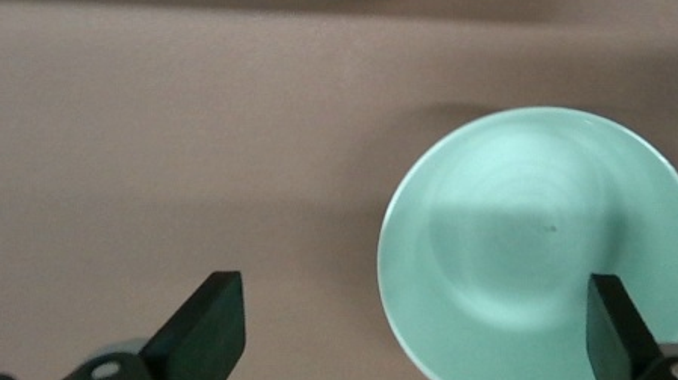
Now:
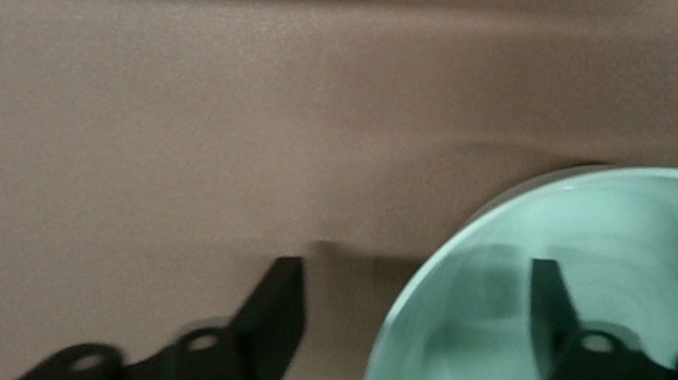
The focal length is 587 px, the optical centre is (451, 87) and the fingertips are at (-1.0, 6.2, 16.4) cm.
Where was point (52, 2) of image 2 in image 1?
[174, 16]
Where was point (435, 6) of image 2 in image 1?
[421, 16]
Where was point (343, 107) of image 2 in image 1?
[362, 82]
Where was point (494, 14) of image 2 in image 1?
[458, 20]
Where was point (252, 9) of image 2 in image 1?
[304, 19]
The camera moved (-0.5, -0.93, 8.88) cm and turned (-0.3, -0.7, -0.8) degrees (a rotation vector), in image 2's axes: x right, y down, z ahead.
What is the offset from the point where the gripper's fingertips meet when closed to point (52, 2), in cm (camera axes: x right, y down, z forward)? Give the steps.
Match in image 1: (174, 16)
Lens distortion: small
Corrected for the turn = (174, 16) rotated by (0.3, 0.7, 0.8) degrees = (184, 9)
Disparity in x = 184 − 52 = 132 px
Pixels from centre = 184 − 451 = -267 px
Depth = (focal length × move right − pixels from centre × move ahead) / disparity = (587 × (-0.5) − (-267) × 8.88) / 132 = (-293.5 − (-2370.96)) / 132 = 2077.46 / 132 = 15.7 cm
Right of the camera ≈ -10.8 cm
Down from the camera ≈ -2.3 cm
Offset = (right, down, depth) − fingertips = (-10.8, -2.3, 15.7) − (-1.0, 6.2, 16.4) = (-9.8, -8.5, -0.7) cm
If I closed now, would that point be between the fingertips? no
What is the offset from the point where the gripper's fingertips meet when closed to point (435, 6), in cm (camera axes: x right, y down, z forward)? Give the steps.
Match in image 1: (421, 16)
Lens distortion: small
Corrected for the turn = (421, 16) rotated by (0.3, 0.7, 0.8) degrees = (429, 13)
Disparity in y = 13 − 6 = 7 px, too small to triangulate
Depth by eye ≈ 15.4 cm
Right of the camera = (x − centre x) × depth / focal length = (435 − 451) × 15.4 / 587 = -0.4 cm
Down from the camera = (y − centre y) × depth / focal length = (6 − 87) × 15.4 / 587 = -2.1 cm
Offset = (right, down, depth) − fingertips = (-0.4, -2.1, 15.4) − (-1.0, 6.2, 16.4) = (0.6, -8.3, -1.0) cm
If I closed now, would that point be between the fingertips? no
